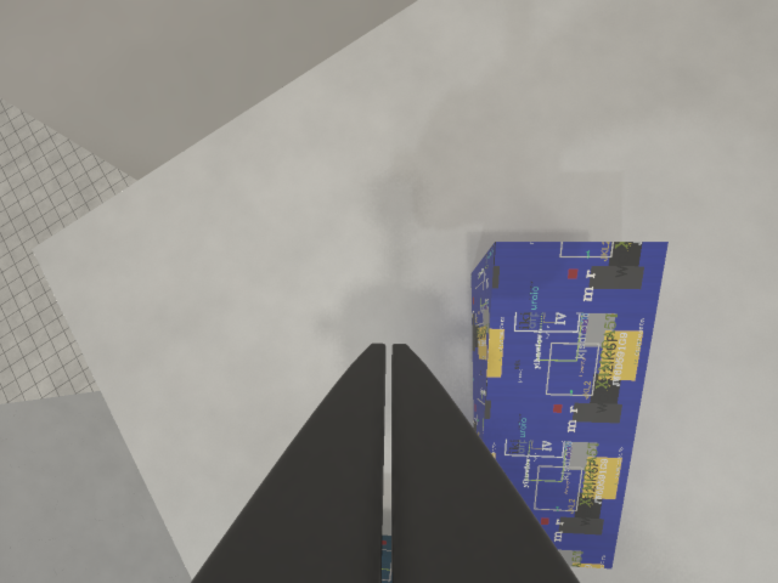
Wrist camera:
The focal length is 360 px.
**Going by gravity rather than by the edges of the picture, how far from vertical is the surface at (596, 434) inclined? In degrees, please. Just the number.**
67

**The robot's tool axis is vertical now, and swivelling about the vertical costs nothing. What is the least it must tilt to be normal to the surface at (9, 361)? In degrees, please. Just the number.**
0

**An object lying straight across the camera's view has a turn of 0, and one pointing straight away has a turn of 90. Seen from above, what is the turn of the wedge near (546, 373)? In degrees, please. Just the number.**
89

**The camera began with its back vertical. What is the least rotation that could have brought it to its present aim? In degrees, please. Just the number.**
80

